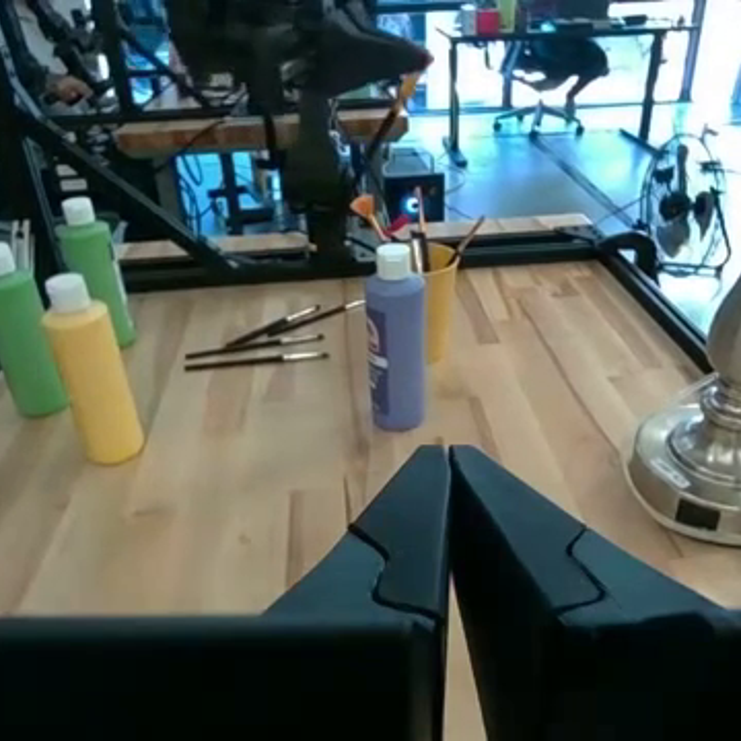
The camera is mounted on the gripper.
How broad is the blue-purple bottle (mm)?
It's about 47 mm across.
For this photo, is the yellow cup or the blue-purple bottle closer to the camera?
Should be the blue-purple bottle.
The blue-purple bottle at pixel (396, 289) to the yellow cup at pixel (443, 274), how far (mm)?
Around 120 mm, point to point.
